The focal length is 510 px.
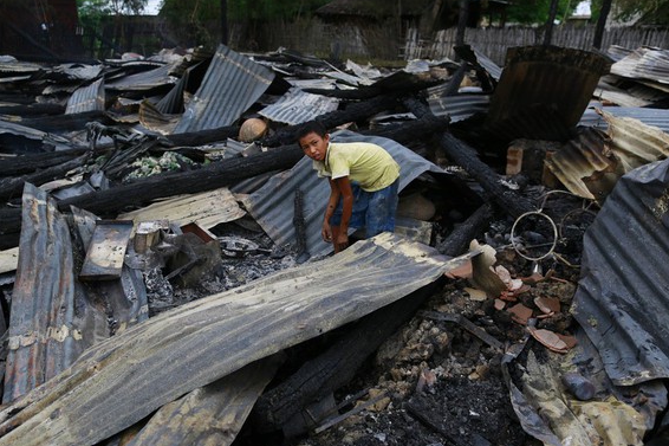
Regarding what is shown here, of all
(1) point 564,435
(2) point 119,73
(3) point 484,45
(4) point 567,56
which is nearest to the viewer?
(1) point 564,435

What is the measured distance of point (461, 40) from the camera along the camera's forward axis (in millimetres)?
14453

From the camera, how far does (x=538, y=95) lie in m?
5.38

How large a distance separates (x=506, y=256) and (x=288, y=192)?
7.49 ft

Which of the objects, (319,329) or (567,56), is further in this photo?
(567,56)

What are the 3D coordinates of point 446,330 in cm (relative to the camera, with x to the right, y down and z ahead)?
(68, 66, 314)

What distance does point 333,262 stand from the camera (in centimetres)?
358

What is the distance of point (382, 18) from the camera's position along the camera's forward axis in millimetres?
22471

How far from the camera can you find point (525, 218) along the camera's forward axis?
15.3 ft

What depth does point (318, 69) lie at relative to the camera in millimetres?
10296

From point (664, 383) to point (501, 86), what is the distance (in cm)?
385

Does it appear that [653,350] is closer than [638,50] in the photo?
Yes

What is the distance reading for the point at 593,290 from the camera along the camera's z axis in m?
3.16

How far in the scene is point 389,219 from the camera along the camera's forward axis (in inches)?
171

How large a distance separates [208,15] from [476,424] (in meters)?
22.8

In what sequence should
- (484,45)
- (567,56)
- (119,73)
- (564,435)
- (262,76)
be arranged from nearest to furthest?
(564,435) → (567,56) → (262,76) → (119,73) → (484,45)

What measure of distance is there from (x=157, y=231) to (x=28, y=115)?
6083mm

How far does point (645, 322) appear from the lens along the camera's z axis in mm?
2763

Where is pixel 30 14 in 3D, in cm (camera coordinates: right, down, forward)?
(-1032, -705, 1700)

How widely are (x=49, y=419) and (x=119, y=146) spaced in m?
5.16

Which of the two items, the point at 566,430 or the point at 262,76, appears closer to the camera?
the point at 566,430

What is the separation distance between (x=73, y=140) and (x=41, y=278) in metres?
4.97

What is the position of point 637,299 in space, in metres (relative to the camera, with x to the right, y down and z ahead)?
(1.68, 0.43, 2.89)
